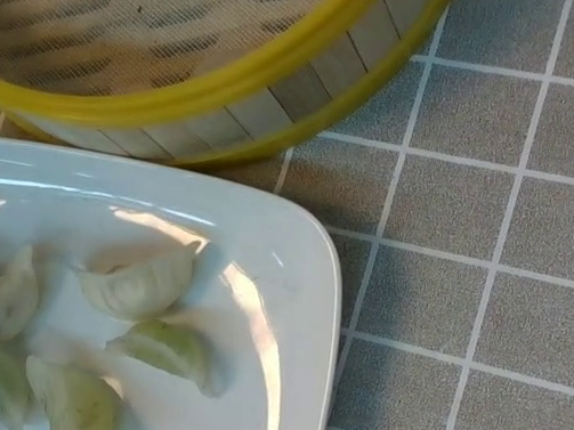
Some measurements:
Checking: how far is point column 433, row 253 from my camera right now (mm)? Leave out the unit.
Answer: 405
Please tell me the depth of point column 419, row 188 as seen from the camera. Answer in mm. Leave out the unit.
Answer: 414
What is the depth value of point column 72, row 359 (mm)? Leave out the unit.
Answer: 437
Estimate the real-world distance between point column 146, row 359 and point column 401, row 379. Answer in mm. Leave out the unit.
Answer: 106
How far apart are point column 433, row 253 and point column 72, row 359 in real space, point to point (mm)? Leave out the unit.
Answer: 159
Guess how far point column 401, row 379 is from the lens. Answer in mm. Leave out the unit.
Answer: 395
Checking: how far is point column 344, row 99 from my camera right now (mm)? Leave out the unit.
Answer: 422
